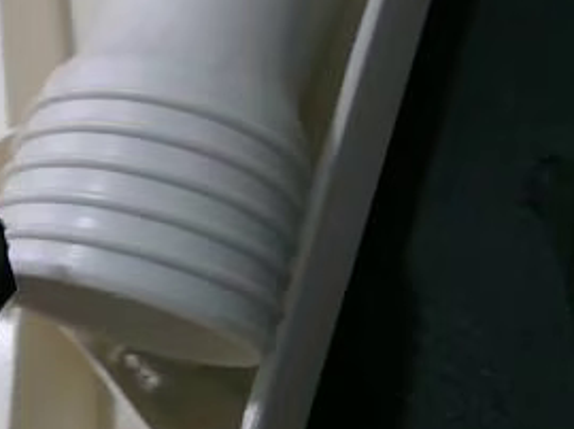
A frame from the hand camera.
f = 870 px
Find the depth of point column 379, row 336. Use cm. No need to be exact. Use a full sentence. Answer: The depth of point column 379, row 336 is 17 cm.
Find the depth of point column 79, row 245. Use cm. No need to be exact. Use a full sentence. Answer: The depth of point column 79, row 245 is 12 cm.
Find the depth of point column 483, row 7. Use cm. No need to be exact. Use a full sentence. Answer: The depth of point column 483, row 7 is 19 cm.
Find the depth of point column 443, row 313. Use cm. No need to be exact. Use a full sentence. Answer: The depth of point column 443, row 313 is 17 cm.
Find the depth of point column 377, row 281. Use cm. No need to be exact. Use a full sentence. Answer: The depth of point column 377, row 281 is 18 cm.
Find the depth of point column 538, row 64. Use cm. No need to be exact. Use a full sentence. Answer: The depth of point column 538, row 64 is 19 cm.
